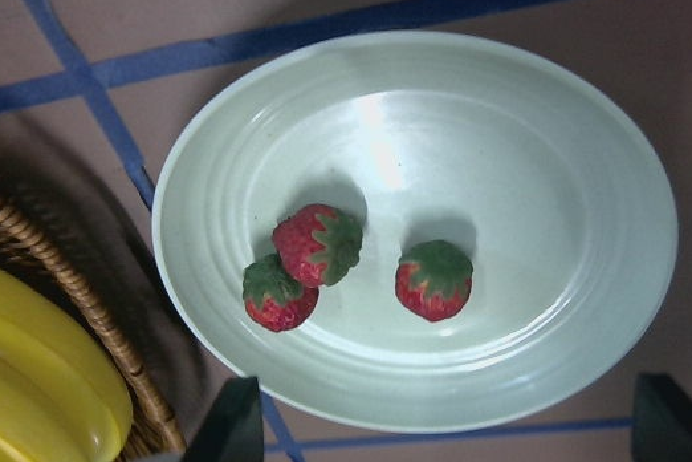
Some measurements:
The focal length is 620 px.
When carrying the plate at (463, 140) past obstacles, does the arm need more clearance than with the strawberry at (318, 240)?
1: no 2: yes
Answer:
2
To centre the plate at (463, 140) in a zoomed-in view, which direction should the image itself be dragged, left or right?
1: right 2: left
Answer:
2
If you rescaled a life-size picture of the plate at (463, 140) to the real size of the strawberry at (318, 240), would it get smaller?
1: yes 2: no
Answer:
1
